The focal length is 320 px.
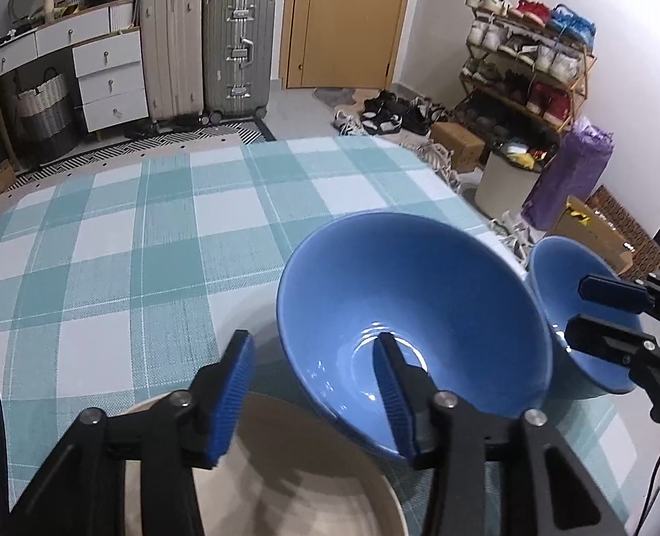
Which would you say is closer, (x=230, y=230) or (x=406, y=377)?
(x=406, y=377)

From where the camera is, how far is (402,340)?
0.226 metres

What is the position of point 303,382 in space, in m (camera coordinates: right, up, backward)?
(-0.010, -0.046, -0.120)

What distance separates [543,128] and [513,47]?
1.404 ft

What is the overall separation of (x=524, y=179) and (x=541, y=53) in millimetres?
627

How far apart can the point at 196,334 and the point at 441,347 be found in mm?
186

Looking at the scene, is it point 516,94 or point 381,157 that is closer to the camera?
point 381,157

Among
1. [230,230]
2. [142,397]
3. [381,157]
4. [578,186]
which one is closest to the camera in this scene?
[142,397]

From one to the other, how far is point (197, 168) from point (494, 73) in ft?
5.270

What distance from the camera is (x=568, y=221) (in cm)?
83.2

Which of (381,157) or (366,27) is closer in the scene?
(381,157)

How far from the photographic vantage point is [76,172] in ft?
3.390

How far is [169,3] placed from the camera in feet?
2.824

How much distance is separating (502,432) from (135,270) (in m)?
0.299

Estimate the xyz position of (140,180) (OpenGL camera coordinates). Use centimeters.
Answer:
(-24.7, 11.3, -34.4)

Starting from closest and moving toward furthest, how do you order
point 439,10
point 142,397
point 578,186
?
1. point 142,397
2. point 578,186
3. point 439,10

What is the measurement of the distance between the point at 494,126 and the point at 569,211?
0.708 meters

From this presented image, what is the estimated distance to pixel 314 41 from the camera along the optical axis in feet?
5.695

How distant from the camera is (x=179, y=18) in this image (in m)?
0.940

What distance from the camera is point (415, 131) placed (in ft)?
5.333

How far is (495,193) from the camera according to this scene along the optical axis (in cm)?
113.4

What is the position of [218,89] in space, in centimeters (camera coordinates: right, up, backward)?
(-54.3, 88.7, -130.3)

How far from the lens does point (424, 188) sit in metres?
0.415
